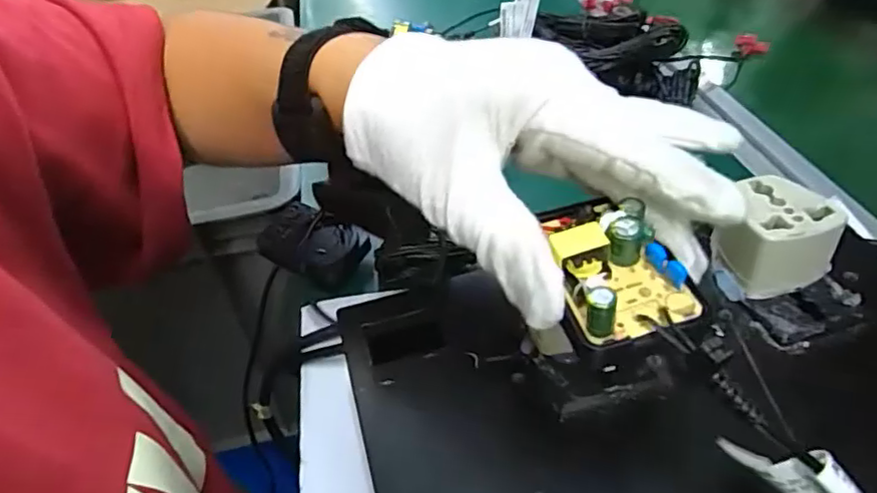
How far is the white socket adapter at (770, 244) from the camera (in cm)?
23.6
